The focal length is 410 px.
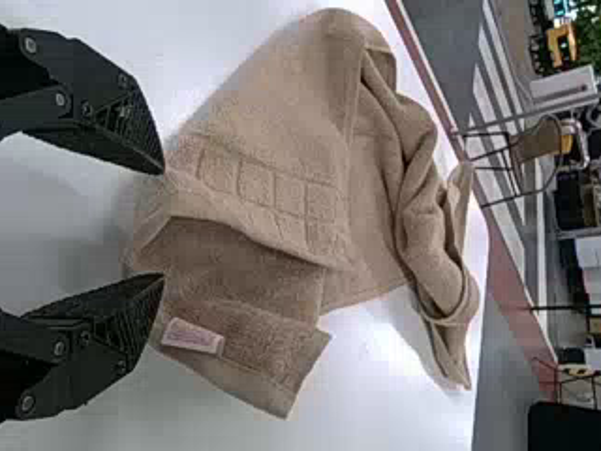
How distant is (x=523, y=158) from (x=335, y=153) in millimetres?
3385

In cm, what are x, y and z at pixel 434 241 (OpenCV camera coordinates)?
(13.7, 1.6, 41.3)

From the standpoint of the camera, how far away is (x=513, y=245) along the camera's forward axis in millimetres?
4682

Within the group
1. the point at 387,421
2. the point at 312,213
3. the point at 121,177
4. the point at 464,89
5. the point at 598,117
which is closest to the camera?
the point at 121,177

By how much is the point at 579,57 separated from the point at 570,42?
109.2 centimetres

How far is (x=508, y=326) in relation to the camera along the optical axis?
4.113 meters

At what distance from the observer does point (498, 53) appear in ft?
18.423

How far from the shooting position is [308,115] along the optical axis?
338mm

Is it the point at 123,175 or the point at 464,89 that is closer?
the point at 123,175

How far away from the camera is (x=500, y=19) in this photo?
5975 mm

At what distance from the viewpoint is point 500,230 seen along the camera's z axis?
431.8 cm

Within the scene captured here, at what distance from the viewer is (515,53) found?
662.1cm

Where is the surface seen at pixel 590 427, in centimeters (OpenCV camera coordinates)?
(267.5, 186.5, 368.0)

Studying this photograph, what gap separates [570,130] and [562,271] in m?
2.661

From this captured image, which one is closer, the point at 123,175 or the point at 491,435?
the point at 123,175

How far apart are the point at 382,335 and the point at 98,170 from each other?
0.997ft

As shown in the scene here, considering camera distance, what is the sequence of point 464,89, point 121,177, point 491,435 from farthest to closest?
1. point 464,89
2. point 491,435
3. point 121,177

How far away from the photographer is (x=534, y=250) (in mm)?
5590

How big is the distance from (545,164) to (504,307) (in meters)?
4.679

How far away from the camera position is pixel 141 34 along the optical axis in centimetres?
25.1

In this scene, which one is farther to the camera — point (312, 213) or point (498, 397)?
point (498, 397)

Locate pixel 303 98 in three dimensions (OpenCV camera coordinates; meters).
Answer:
(0.002, -0.106, 0.339)

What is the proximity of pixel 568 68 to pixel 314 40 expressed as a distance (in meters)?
9.292
